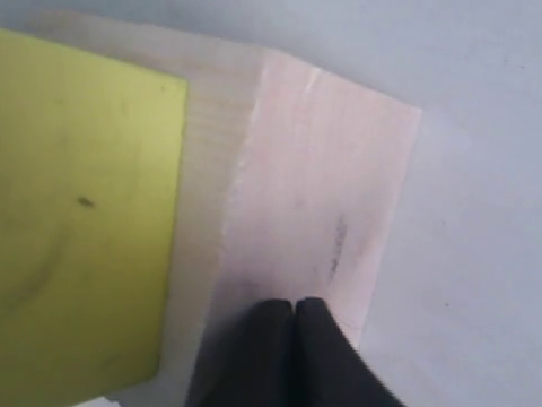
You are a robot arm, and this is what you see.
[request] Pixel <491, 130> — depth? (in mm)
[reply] 151 mm
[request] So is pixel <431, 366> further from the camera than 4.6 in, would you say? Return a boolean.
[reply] true
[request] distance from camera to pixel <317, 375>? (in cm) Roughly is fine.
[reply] 9 cm
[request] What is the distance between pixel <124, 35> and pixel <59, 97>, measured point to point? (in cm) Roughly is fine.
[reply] 3 cm
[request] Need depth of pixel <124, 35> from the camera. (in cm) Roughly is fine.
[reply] 11 cm
